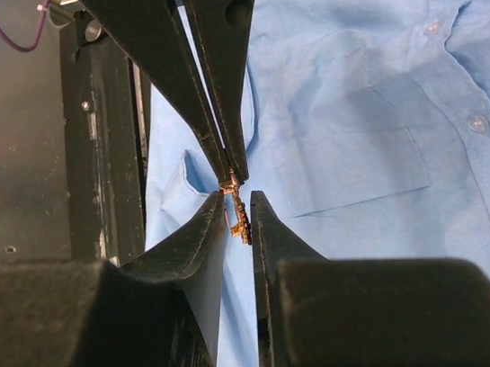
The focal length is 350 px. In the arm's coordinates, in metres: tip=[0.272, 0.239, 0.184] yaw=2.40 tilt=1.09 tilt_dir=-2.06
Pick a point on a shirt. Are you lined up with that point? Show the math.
Shirt: pixel (389, 112)
Going straight down, the gripper lands at: (331, 203)
Gap right in the image ≈ 0.052 m
Gap up in the image ≈ 0.065 m
Image right, in the arm's axes = (cos(yaw), sin(yaw)) = (cos(2.40), sin(2.40)) = (-0.737, 0.675)
Image up, in the arm's axes = (-sin(yaw), cos(yaw)) = (-0.675, -0.737)
Move = gap right × image right + gap up × image up = 0.052 × (-0.737, 0.675) + 0.065 × (-0.675, -0.737) = (-0.082, -0.013) m
Goal = tip + move = (0.272, 0.239) + (-0.082, -0.013) = (0.190, 0.226) m
Distance to move = √((-0.082)² + (-0.013)²) = 0.083 m
Lined up (within 0.02 m)? 0.083 ≥ 0.02, so no
